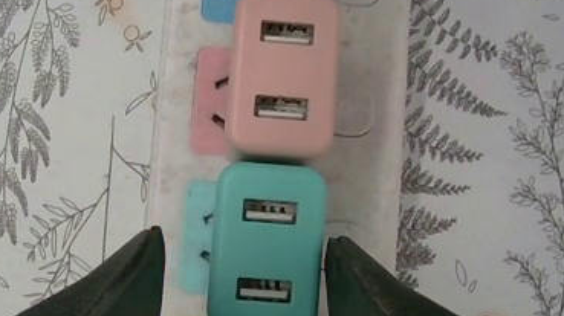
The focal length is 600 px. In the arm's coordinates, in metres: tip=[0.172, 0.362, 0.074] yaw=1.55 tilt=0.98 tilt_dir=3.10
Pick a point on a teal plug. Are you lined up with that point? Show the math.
Teal plug: at (268, 249)
Going straight down, the gripper lands at: (243, 247)
Offset right in the picture: about 0.005 m
Offset up in the picture: about -0.001 m
Picture right, in the arm's axes = (cos(yaw), sin(yaw)) = (cos(1.55), sin(1.55)) = (0.021, 1.000)
Picture up, in the arm's axes = (-sin(yaw), cos(yaw)) = (-1.000, 0.021)
Move = offset right * picture right + offset up * picture up = 0.005 * (0.021, 1.000) + (-0.001) * (-1.000, 0.021) = (0.001, 0.005) m
New position = tip + move = (0.172, 0.362) + (0.001, 0.005) = (0.173, 0.367) m
Distance to move = sqrt(0.001^2 + 0.005^2) = 0.005 m
Lined up (within 0.02 m)? 0.005 < 0.02, so yes
